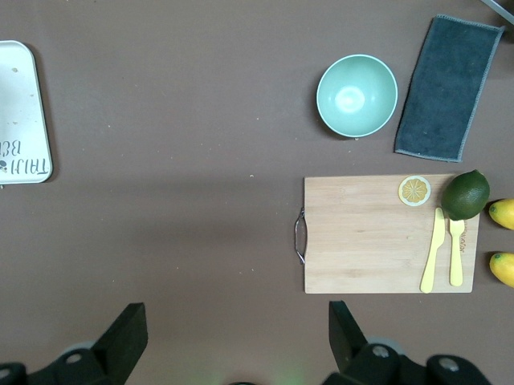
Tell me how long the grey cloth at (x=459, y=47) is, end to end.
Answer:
0.240 m
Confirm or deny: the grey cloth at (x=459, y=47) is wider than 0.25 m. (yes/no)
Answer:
no
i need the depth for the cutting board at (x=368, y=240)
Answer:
0.604 m
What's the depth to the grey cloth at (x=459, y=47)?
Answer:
0.536 m
